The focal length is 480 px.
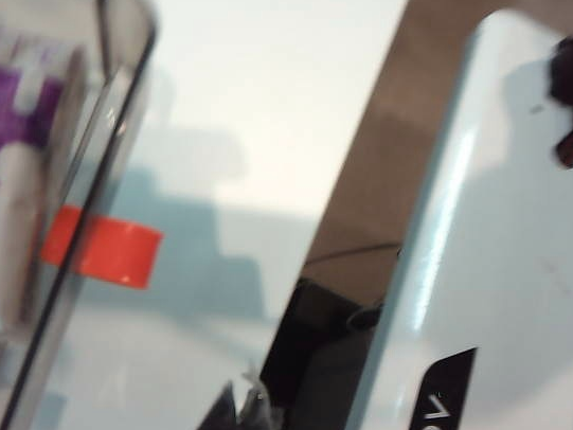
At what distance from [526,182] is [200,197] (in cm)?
18.2

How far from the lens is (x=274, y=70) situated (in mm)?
288

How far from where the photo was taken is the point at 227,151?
0.263 meters

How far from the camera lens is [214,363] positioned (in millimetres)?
228

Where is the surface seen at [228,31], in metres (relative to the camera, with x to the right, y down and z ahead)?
(-0.035, -0.109, 0.287)

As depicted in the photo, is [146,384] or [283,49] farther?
[283,49]

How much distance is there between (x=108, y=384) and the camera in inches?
8.38

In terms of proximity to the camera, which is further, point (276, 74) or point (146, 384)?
point (276, 74)

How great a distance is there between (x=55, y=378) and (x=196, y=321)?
2.50 inches

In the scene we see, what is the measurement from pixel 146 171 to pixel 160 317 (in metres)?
0.074

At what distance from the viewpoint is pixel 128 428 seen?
209mm

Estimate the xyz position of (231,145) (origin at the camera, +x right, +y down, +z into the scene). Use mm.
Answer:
(-30, -38, 264)

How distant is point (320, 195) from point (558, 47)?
179mm

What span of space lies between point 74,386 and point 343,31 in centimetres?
25.4

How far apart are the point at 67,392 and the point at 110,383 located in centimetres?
1.7

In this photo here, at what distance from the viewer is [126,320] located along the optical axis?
22.3 centimetres

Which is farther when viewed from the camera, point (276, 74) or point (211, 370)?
point (276, 74)

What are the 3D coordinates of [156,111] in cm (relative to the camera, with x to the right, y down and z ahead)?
(-7.0, -5.5, 25.8)

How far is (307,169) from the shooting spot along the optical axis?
0.273 meters

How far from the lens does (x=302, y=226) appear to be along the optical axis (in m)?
0.262

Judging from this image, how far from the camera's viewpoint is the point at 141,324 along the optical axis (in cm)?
22.4
